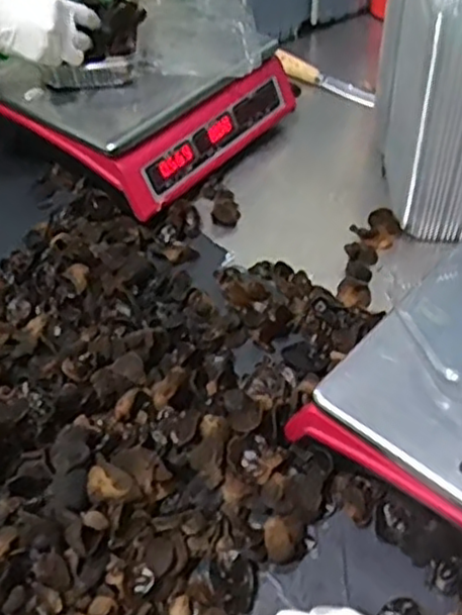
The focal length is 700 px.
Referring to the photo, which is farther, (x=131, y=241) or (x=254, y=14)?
(x=254, y=14)

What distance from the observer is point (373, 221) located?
0.772m

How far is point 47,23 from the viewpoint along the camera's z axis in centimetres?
74.1

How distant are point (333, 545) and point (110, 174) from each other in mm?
460

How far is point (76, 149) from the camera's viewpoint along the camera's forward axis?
79.0 cm

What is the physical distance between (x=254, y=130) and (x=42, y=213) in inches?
11.15

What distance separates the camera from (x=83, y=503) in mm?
499

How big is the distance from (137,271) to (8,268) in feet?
0.430

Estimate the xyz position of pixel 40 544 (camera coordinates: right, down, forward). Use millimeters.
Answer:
(-129, 163, 486)

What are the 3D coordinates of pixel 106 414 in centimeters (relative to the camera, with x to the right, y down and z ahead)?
(-10.1, 8.8, 57.7)

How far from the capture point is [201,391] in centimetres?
63.4

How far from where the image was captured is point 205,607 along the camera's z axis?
1.628ft

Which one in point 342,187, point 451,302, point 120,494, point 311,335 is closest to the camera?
point 120,494

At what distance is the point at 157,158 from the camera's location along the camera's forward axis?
0.798 meters

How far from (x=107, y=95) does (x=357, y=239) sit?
13.29 inches

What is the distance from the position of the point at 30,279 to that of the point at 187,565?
347 millimetres

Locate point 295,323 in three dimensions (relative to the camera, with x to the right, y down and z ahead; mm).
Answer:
(65, 16, 693)

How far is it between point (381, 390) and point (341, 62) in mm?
882

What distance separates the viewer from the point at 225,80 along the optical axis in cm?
84.2

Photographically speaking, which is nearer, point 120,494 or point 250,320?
point 120,494

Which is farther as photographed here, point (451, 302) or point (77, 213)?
point (77, 213)

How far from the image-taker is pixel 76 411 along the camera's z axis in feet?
1.856

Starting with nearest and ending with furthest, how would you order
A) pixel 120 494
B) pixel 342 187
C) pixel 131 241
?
pixel 120 494
pixel 131 241
pixel 342 187
